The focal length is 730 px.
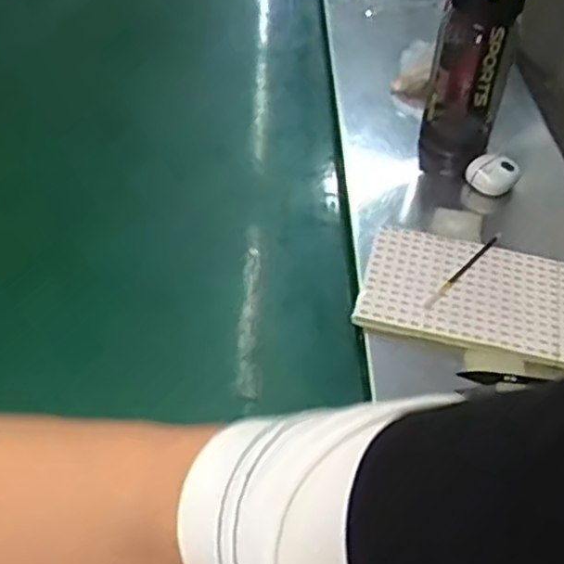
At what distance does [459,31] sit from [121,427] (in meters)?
0.563

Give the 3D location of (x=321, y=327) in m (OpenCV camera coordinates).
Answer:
(0.034, 0.039, 0.623)

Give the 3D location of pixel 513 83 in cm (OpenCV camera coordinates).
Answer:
(28.1, -24.1, 86.5)

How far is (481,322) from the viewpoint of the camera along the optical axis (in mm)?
567

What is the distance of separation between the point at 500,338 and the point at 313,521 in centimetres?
37.9

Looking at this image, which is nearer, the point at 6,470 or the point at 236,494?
the point at 236,494

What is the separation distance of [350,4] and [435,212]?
49.1 centimetres

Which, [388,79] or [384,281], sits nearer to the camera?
[384,281]

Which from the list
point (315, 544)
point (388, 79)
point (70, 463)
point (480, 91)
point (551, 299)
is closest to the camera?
point (315, 544)

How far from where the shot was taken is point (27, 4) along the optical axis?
42.89 inches

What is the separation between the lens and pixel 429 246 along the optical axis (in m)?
0.632

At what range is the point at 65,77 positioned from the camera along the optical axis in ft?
3.676

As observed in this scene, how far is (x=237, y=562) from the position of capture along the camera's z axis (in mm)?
223

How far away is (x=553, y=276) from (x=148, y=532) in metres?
0.470

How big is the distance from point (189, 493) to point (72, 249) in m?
0.508

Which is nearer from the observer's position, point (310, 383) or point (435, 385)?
point (435, 385)

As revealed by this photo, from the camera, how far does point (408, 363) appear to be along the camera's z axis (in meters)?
0.538

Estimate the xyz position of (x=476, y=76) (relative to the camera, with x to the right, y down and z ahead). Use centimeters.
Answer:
(18.5, -19.6, 68.2)

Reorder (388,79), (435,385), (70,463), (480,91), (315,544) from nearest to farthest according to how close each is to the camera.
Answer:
(315,544), (70,463), (435,385), (480,91), (388,79)

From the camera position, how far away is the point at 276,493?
0.222 m

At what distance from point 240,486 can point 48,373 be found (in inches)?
20.80

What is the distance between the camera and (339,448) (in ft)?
0.730

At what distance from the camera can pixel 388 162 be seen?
848mm
